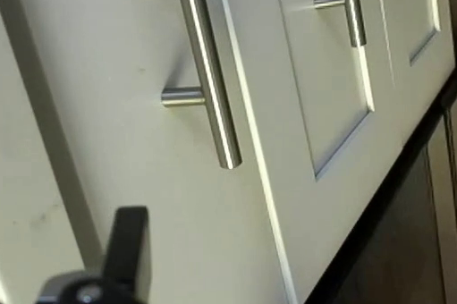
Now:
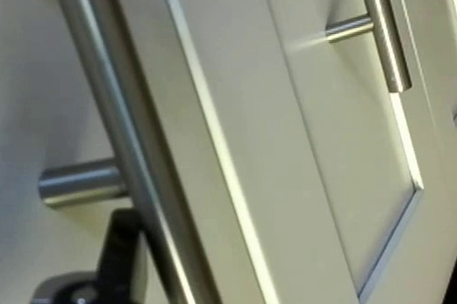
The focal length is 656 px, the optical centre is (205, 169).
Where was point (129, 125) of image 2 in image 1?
[211, 74]
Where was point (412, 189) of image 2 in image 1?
[366, 111]
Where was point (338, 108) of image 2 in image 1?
[316, 55]
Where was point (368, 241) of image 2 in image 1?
[327, 143]
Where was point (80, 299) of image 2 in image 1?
on the gripper
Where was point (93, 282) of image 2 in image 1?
on the gripper
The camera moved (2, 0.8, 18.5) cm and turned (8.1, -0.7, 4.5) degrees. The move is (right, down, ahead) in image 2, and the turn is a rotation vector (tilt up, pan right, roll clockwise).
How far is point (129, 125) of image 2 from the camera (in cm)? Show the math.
Same point in image 1: (211, 74)
Lens distortion: small
Corrected for the turn = (211, 74) rotated by (-8.1, 0.7, -4.5) degrees = (215, 167)
Shift in x = 215 - 129 = 86 px
Pixels from centre = 215 - 205 = 10 px
Depth = (focal length * move right - pixels from centre * move ahead) / shift = (656 * 2 - 10 * 18.5) / 86 = (1312 - 185) / 86 = 1127 / 86 = 13.1 cm
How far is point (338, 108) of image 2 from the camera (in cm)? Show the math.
Same point in image 1: (316, 55)
Lens distortion: small
Corrected for the turn = (316, 55) rotated by (-8.1, 0.7, -4.5) degrees = (317, 140)
Shift in y = 140 - 108 = 32 px
Pixels from centre = 140 - 169 = -29 px
Depth = (focal length * move down - pixels from centre * move ahead) / shift = (656 * 0.8 - (-29) * 18.5) / 32 = (524.8 - (-536.5)) / 32 = 1061.3 / 32 = 33.2 cm
